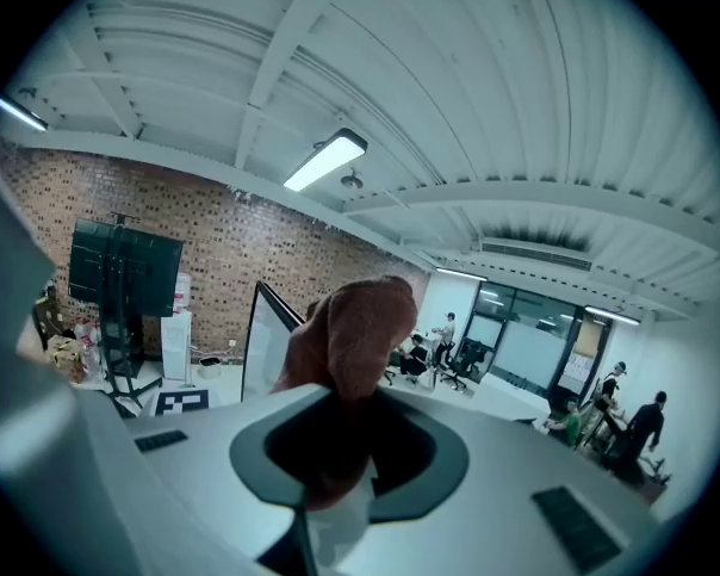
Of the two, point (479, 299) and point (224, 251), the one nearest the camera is point (224, 251).
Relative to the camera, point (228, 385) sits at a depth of 6.0 feet.
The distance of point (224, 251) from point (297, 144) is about 5.0 feet.
